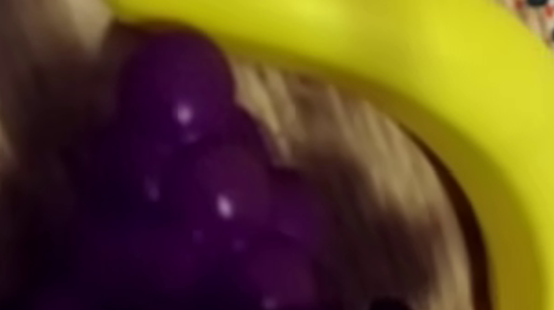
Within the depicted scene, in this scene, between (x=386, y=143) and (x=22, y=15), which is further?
(x=386, y=143)

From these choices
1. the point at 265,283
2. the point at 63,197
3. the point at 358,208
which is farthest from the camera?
the point at 358,208

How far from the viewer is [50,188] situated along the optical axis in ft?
0.39

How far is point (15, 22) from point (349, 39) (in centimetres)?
5.5

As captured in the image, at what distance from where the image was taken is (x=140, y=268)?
0.10 m

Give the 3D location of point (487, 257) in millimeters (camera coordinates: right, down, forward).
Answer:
(47, 23, 153)

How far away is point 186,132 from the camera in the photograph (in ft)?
0.33

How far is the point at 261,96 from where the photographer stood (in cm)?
13.2

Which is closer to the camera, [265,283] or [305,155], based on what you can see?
[265,283]

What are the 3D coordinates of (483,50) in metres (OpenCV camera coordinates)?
(0.033, -0.017, 0.111)

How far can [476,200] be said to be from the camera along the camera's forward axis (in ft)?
0.43

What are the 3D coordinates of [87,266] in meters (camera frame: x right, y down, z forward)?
(-0.027, 0.016, 0.099)

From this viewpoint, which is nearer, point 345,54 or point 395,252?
point 345,54

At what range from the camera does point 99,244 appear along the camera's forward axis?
0.325 feet

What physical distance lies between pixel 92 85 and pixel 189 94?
0.086ft

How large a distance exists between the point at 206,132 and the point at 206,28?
18 millimetres

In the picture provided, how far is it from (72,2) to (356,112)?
57mm

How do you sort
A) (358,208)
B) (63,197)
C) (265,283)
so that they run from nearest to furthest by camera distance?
(265,283), (63,197), (358,208)

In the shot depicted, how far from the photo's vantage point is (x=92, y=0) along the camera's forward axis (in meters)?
0.12

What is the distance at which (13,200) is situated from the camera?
0.383ft

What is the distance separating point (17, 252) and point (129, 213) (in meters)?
0.03

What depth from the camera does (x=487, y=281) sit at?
0.15 meters

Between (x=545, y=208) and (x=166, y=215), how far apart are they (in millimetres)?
67
